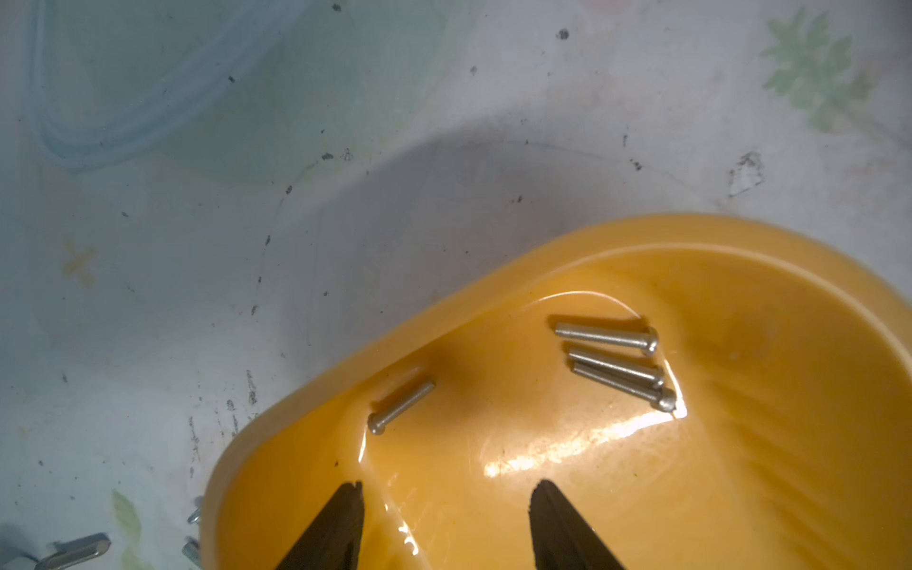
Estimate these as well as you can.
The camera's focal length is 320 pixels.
Input: How far apart sideways are the gripper tips and the lone screw, and in what direction? (in mm) No need to be exact.
Output: 19 millimeters left
Input: How much distance separates the camera from the lone screw? (in mm) No need to be exact.
Output: 133 millimeters
